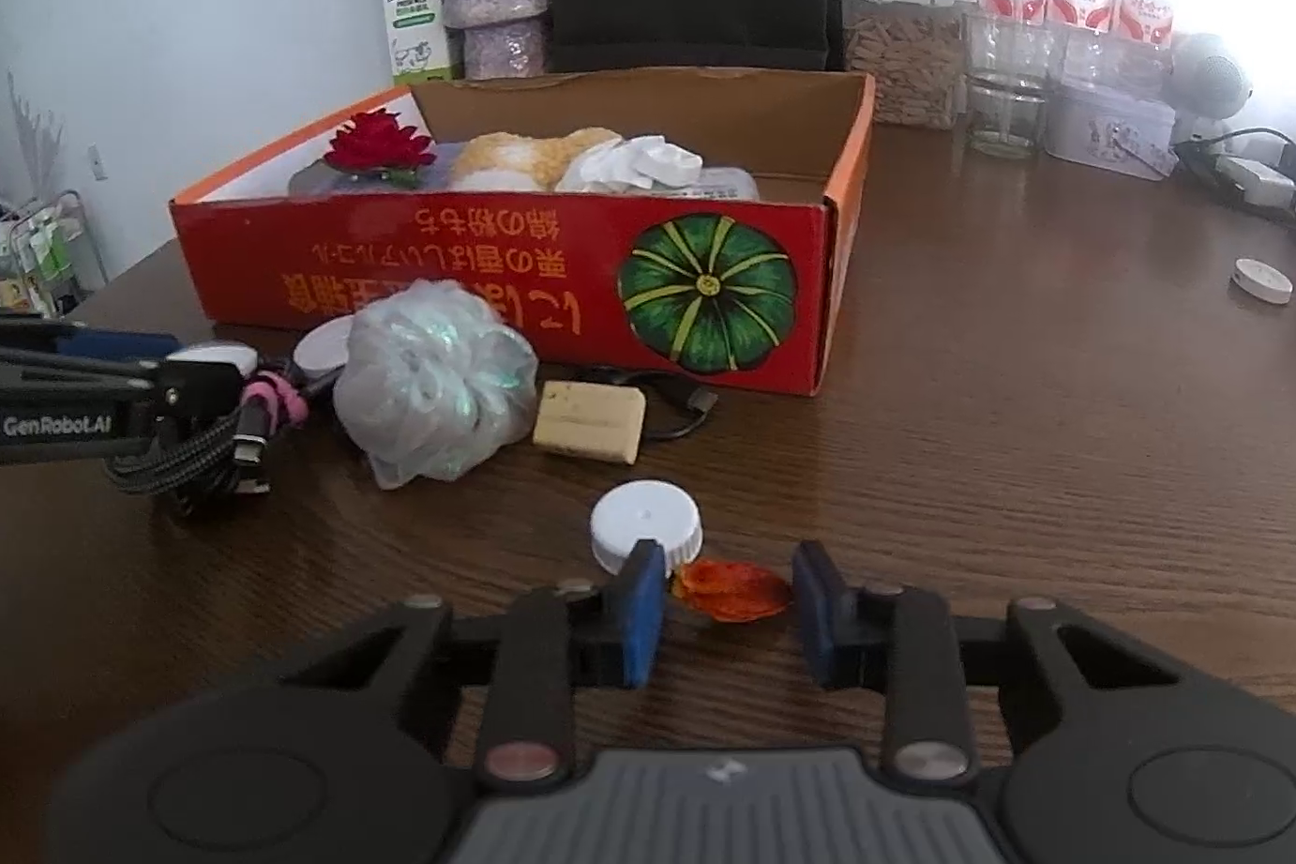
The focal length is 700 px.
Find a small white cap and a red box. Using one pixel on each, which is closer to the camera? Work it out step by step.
Small white cap: pixel (635, 511), depth ≈ 18.2 cm
Red box: pixel (724, 292), depth ≈ 22.3 cm
Comparison: 18.2 < 22.3
Closer to the camera: small white cap
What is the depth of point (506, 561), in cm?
18.6
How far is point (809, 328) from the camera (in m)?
0.224
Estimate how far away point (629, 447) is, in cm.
21.0
